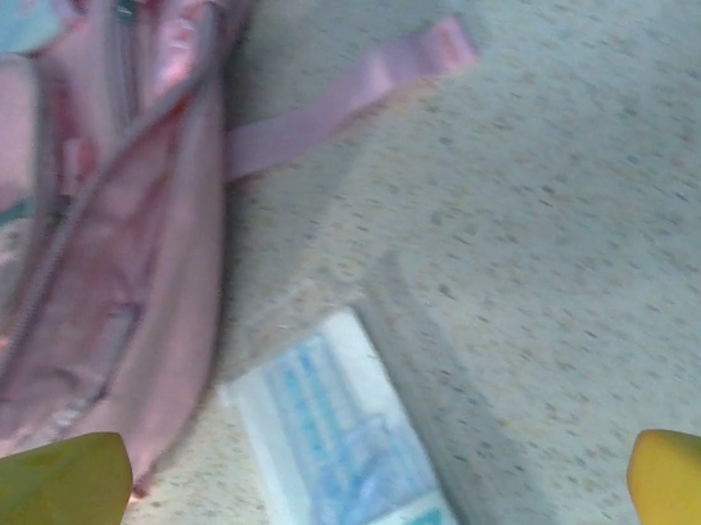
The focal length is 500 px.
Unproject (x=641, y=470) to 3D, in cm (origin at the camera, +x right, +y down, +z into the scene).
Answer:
(5.3, 3.8, 8.7)

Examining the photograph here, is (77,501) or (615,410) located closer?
(77,501)

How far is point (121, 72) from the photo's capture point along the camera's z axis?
0.788ft

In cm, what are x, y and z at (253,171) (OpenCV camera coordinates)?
(-5.0, -4.8, 26.6)

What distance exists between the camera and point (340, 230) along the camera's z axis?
0.239 metres

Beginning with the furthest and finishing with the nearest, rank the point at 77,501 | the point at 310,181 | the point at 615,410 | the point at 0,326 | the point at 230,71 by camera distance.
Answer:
the point at 230,71, the point at 310,181, the point at 0,326, the point at 615,410, the point at 77,501

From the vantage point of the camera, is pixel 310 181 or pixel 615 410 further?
pixel 310 181

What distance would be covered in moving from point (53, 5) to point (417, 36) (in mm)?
182

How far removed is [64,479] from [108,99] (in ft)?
0.674

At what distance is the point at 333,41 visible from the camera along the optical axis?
26.2cm

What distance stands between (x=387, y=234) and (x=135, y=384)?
126 millimetres

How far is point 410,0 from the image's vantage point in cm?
24.7

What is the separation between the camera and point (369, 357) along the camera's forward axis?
0.716 ft

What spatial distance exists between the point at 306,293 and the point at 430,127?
96mm

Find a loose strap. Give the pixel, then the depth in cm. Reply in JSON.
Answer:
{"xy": [342, 89], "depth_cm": 25.2}

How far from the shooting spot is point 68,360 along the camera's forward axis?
19.9cm

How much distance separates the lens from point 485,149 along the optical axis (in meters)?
0.217

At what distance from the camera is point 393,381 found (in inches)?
8.36
